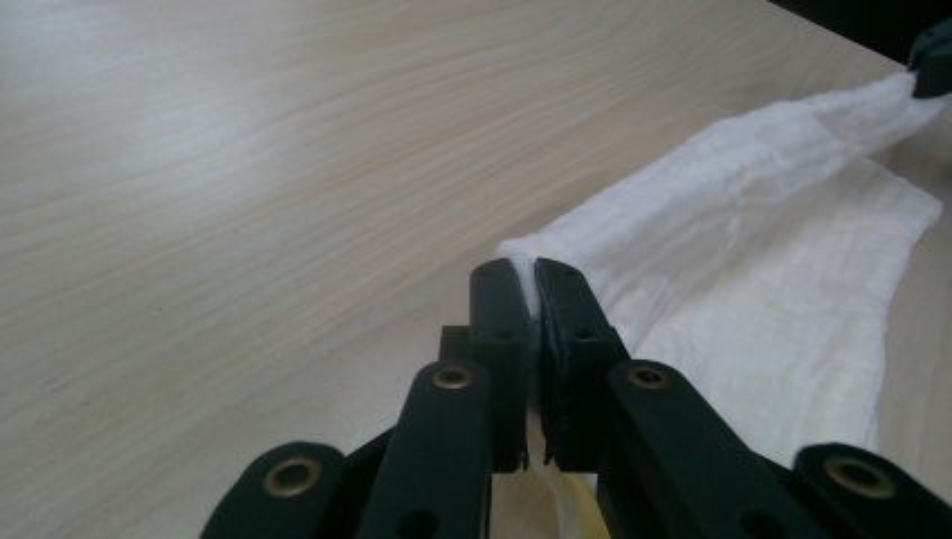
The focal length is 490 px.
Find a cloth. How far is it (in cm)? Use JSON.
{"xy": [739, 250], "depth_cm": 19.1}
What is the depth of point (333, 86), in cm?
22.7
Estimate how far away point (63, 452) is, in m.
0.111
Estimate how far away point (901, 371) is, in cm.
18.5
